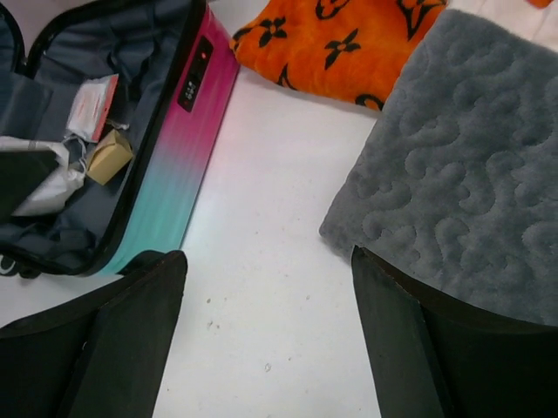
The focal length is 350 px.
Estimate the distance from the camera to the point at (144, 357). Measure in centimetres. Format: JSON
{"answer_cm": 10.4}

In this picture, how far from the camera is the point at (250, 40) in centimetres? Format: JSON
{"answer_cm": 45.0}

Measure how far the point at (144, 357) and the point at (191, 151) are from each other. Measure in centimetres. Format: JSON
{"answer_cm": 36.4}

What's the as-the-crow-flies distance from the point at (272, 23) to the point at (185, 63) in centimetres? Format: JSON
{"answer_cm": 13.4}

